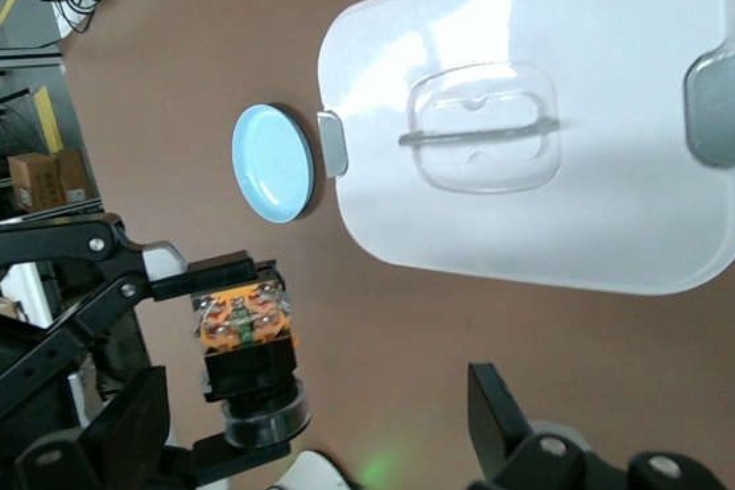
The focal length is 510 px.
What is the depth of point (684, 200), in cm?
30.7
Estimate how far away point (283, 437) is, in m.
0.187
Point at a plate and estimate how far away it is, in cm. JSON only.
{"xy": [271, 149], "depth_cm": 79.3}
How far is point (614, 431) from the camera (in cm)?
53.1
